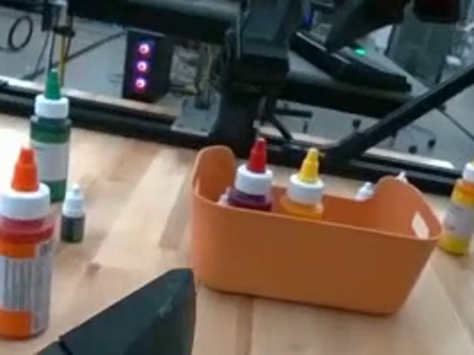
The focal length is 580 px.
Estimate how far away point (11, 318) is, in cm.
36.2
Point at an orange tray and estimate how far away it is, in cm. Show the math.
Pixel: (341, 261)
Edge pixels: (191, 213), (428, 256)
Apparent span = sqrt((428 - 191)^2 + (256 - 213)^2) = 241 px
Physical span ≈ 19.1 cm
Distance = focal length * physical span / apparent span = 580 * 19.1 / 241 = 46.0 cm
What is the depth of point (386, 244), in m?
0.45
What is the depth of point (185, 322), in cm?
9.4
